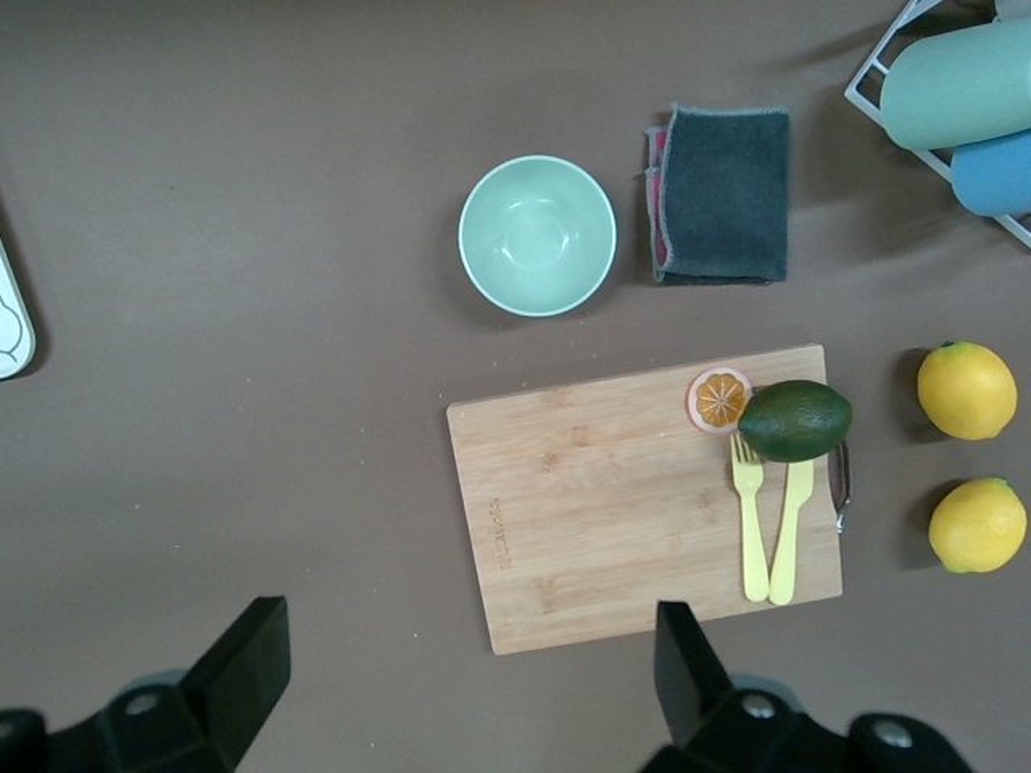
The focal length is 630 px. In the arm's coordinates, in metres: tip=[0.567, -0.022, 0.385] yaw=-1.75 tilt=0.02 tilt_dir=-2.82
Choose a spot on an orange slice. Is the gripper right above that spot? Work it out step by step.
Orange slice: pixel (717, 395)
Where the gripper would land: (497, 399)
Gap right in the picture ≈ 0.189 m
Gap up in the picture ≈ 0.003 m
Picture right, in the arm's axes = (cos(yaw), sin(yaw)) = (cos(-1.75), sin(-1.75)) = (-0.178, -0.984)
Picture up, in the arm's axes = (-sin(yaw), cos(yaw)) = (0.984, -0.178)
Move = gap right * picture right + gap up * picture up = 0.189 * (-0.178, -0.984) + 0.003 * (0.984, -0.178) = (-0.031, -0.187) m
New position = tip + move = (0.567, -0.022) + (-0.031, -0.187) = (0.536, -0.209) m
Length of the move = sqrt((-0.031)^2 + (-0.187)^2) = 0.190 m
Lined up (within 0.02 m)? 0.190 >= 0.02, so no
